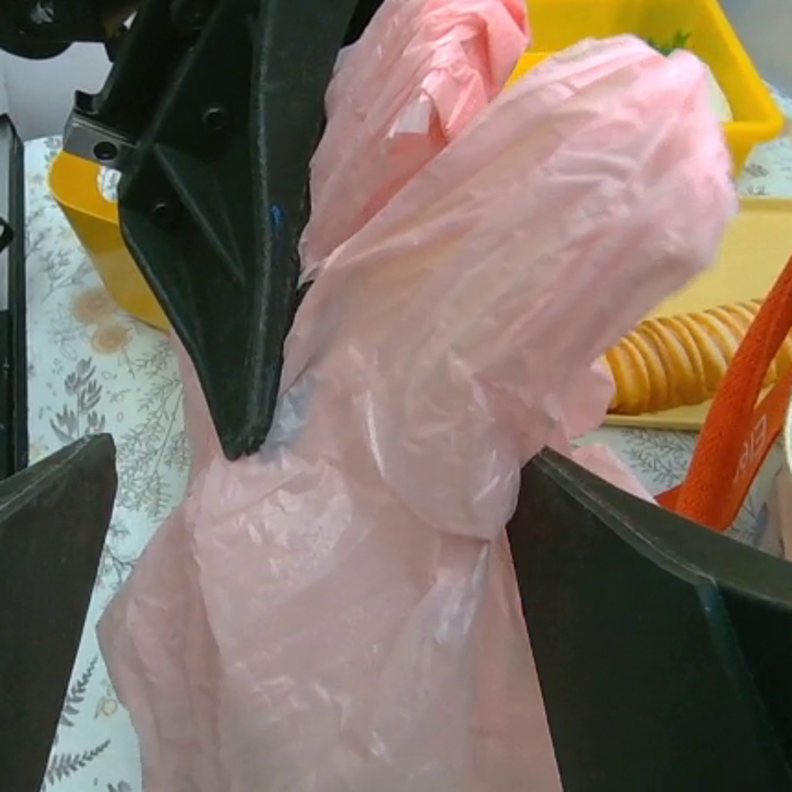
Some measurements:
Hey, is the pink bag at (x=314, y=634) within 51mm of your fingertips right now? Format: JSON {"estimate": true}
